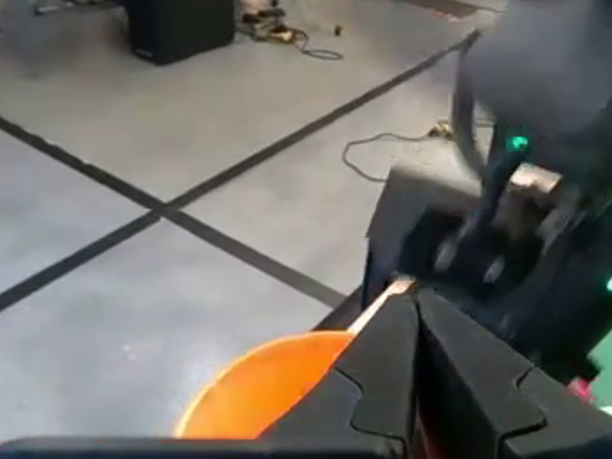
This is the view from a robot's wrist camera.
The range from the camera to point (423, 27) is 4.24 meters.
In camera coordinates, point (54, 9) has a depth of 3.31 meters.
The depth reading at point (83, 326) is 1.73 meters.
